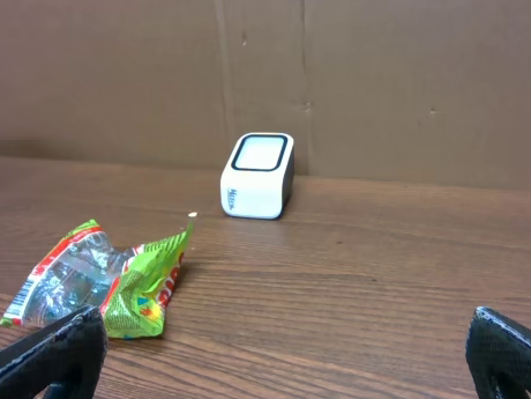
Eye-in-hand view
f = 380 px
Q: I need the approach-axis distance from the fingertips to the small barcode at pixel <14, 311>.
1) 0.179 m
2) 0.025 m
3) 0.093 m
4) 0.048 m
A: 1)
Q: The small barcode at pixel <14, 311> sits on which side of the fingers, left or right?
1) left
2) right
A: 1)
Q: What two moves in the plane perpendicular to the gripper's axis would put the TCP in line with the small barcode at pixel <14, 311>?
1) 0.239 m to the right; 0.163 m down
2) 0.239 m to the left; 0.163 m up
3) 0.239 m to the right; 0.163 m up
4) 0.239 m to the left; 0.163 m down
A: 4)
